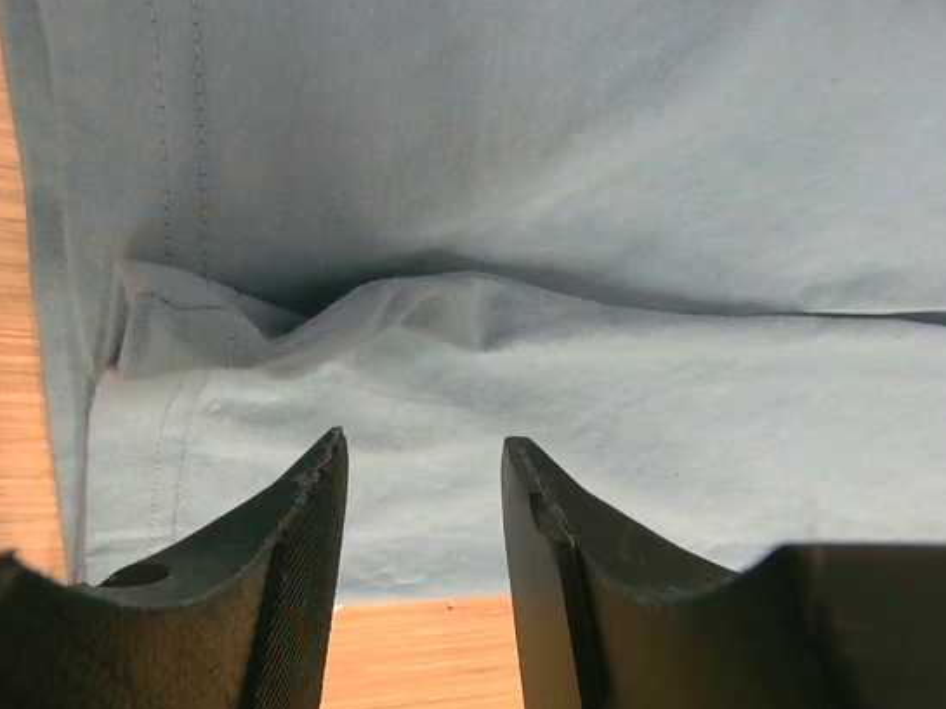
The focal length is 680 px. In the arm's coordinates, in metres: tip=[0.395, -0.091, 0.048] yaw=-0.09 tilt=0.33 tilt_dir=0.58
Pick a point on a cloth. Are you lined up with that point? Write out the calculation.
Cloth: at (637, 204)
Where the gripper would land: (398, 359)
Offset right in the image ~ 0.059 m
Offset up in the image ~ 0.035 m
Image right, in the arm's axes = (cos(yaw), sin(yaw)) = (cos(-0.09), sin(-0.09)) = (0.996, -0.090)
Image up, in the arm's axes = (-sin(yaw), cos(yaw)) = (0.090, 0.996)
Move = offset right * image right + offset up * image up = 0.059 * (0.996, -0.090) + 0.035 * (0.090, 0.996) = (0.062, 0.030) m
New position = tip + move = (0.395, -0.091) + (0.062, 0.030) = (0.457, -0.061) m
Length of the move = sqrt(0.062**2 + 0.030**2) = 0.069 m
Lined up (within 0.02 m)? 0.069 >= 0.02, so no
